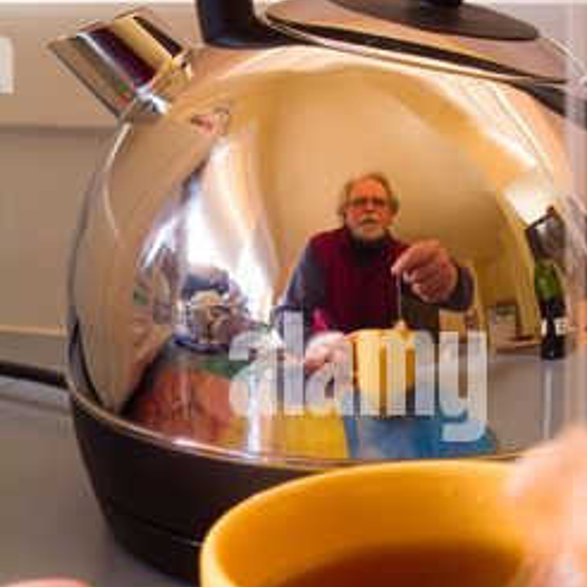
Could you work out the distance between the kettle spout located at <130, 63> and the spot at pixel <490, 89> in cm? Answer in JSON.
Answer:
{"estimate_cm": 13.5}
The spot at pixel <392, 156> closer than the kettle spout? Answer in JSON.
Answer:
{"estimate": true}
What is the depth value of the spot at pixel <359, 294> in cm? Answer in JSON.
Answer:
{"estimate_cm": 53.3}
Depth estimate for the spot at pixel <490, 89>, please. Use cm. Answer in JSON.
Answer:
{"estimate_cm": 55.8}
